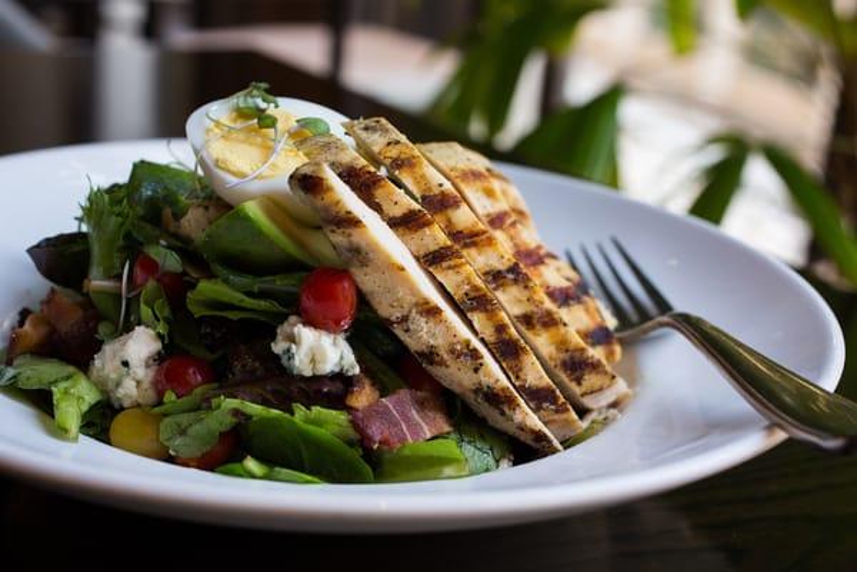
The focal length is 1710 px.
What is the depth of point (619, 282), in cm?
67.5
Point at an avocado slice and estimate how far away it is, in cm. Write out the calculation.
Location: (264, 240)
Opposite edges: (203, 233), (332, 248)
Size in pixels = sqrt((332 - 203)^2 + (248 - 233)^2) = 130 px
Real size ≈ 4.2 cm
Depth = focal length * real size / size in pixels = 1710 * 4.2 / 130 = 55.2 cm
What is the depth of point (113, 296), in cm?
58.3
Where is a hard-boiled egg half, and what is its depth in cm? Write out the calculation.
Location: (256, 149)
Opposite edges: (187, 139), (347, 139)
Size in pixels = 347 - 187 = 160 px
Real size ≈ 5.3 cm
Depth = focal length * real size / size in pixels = 1710 * 5.3 / 160 = 56.6 cm
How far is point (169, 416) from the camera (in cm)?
52.6
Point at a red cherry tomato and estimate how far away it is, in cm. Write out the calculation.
Location: (329, 299)
Opposite edges: (324, 268), (332, 332)
Size in pixels = sqrt((332 - 324)^2 + (332 - 268)^2) = 64 px
Real size ≈ 2.0 cm
Depth = focal length * real size / size in pixels = 1710 * 2.0 / 64 = 53.4 cm
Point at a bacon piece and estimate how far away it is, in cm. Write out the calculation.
Location: (402, 419)
Opposite edges: (354, 428), (444, 412)
Size in pixels = sqrt((444 - 354)^2 + (428 - 412)^2) = 91 px
Real size ≈ 2.8 cm
Depth = focal length * real size / size in pixels = 1710 * 2.8 / 91 = 52.6 cm
